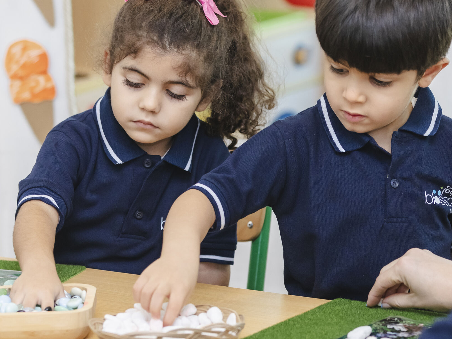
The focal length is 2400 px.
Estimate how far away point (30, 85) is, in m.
3.180
